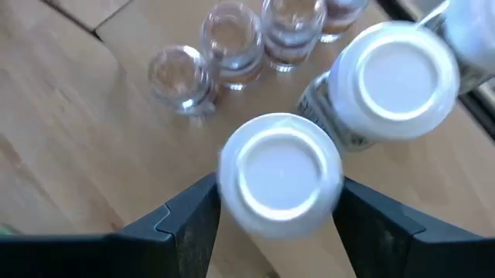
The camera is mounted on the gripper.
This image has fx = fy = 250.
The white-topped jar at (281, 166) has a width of 1.7 inches.
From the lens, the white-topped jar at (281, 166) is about 3.3 inches away.
